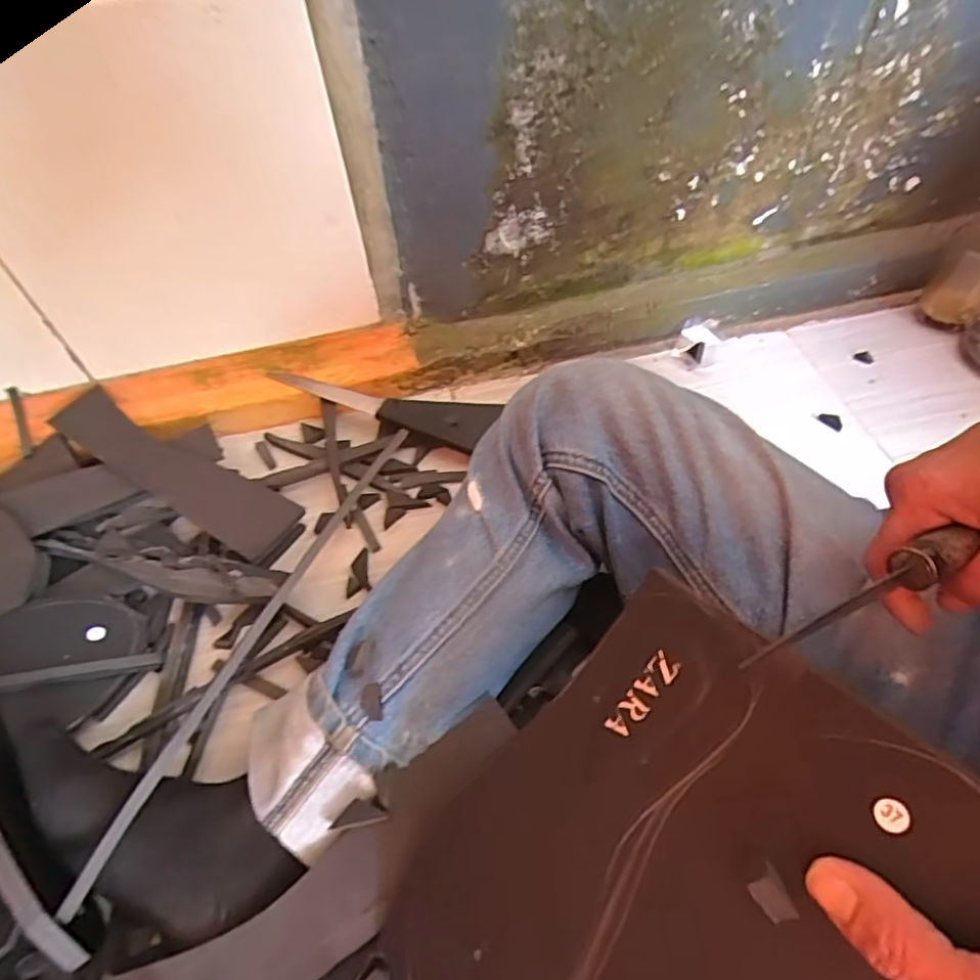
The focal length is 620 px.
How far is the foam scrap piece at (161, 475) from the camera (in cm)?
58.1
